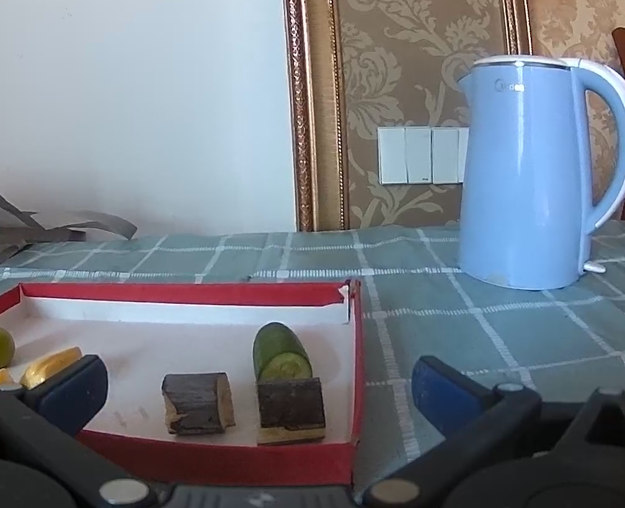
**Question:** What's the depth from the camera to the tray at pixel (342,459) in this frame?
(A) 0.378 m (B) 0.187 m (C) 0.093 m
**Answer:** B

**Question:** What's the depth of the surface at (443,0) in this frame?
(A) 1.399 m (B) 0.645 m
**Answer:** B

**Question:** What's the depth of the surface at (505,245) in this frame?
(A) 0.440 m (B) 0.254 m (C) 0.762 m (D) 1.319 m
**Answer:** A

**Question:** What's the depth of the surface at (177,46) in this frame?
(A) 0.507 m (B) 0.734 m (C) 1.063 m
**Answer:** B

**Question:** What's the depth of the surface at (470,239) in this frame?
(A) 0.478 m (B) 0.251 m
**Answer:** A

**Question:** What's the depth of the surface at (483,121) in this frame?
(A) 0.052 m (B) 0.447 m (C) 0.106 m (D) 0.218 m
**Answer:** B

